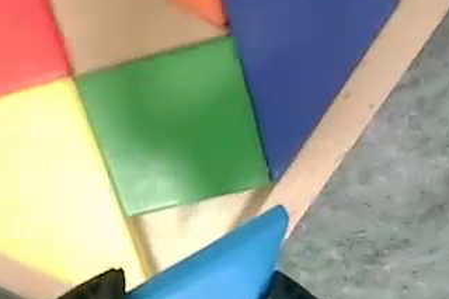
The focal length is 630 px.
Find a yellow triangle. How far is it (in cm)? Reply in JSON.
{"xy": [3, 171], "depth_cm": 15.2}
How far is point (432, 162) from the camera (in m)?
0.157
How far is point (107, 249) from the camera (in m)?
0.161
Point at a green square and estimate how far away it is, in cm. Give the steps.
Pixel: (171, 117)
Edge pixels: (101, 149), (252, 108)
Span in pixels = √((252 - 101)² + (149 - 108)²) = 156 px
Real span ≈ 3.6 cm
Distance from the camera = focal length × real span / span in pixels = 630 × 3.6 / 156 = 14.5 cm
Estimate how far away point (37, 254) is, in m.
0.162
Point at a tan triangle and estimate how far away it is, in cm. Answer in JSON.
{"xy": [115, 21], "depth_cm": 13.7}
